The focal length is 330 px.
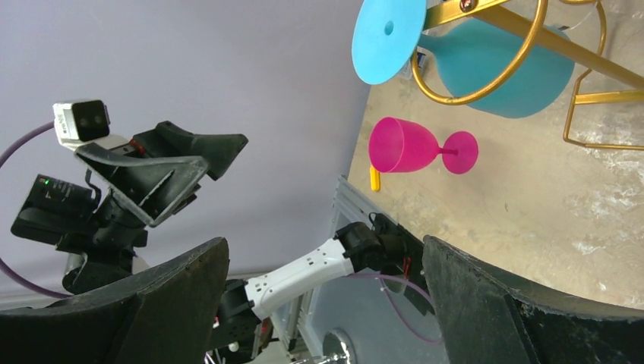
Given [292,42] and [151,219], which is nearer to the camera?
[151,219]

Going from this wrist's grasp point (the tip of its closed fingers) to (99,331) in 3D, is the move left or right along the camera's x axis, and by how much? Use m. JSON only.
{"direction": "left", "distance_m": 0.043}

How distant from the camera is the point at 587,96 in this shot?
36.6cm

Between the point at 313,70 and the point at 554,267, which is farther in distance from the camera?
the point at 313,70

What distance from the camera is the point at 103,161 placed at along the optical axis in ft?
0.99

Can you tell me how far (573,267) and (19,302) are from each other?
99.6 centimetres

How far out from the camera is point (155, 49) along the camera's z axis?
2.033 ft

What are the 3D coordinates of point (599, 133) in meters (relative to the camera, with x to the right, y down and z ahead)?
(0.329, -0.064, 0.395)

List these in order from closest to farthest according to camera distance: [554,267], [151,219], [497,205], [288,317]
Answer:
[151,219], [554,267], [497,205], [288,317]

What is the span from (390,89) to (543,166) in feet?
1.25

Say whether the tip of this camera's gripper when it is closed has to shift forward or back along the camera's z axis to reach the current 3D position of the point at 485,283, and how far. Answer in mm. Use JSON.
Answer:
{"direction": "back", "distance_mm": 60}

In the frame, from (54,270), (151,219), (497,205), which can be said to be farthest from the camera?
(54,270)

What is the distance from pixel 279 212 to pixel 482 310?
0.81 meters

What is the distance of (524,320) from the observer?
7.1 cm

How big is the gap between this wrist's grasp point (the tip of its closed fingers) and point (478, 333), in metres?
0.07

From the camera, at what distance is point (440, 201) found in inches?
23.96

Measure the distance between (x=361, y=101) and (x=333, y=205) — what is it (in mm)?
300

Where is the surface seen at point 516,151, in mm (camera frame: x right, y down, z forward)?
(279, -52, 486)

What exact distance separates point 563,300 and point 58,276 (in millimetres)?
915

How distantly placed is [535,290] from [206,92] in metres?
0.71

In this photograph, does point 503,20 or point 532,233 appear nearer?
point 503,20

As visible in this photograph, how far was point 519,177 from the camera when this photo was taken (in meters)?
0.48

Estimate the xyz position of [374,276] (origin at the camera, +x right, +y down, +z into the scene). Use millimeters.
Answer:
(101, 195, 716)

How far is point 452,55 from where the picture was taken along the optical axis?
0.25 metres

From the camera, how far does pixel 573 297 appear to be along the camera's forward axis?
7.8cm

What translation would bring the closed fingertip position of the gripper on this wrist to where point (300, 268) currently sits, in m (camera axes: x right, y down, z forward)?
(-0.048, 0.123, 0.448)

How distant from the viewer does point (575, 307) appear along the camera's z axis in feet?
0.22
